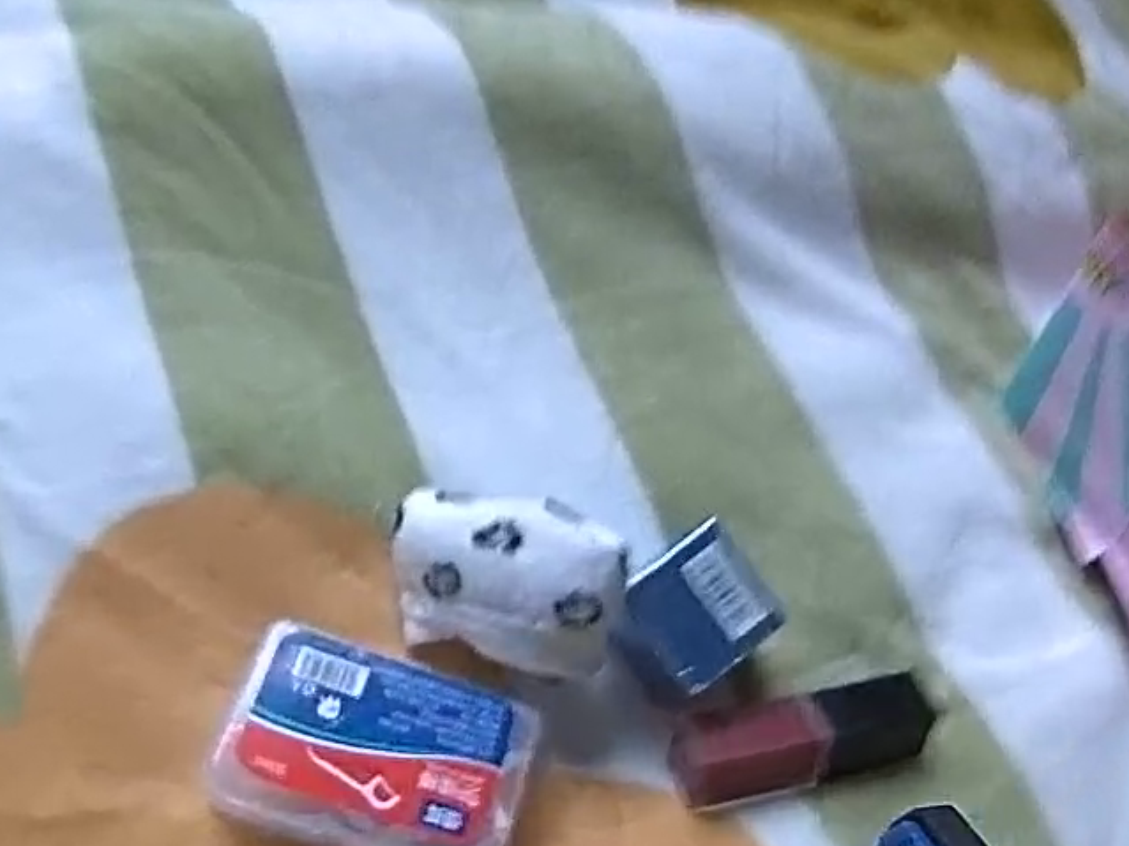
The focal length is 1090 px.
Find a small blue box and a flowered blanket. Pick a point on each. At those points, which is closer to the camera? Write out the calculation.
Small blue box: at (700, 606), depth ≈ 30.3 cm
Flowered blanket: at (246, 165), depth ≈ 37.2 cm
Compare the depths: 30.3 < 37.2
Closer: small blue box
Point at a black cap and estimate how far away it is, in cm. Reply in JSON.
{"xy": [871, 726], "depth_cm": 30.0}
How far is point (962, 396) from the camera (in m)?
0.389
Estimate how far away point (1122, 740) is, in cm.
31.3
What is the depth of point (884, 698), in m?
0.306
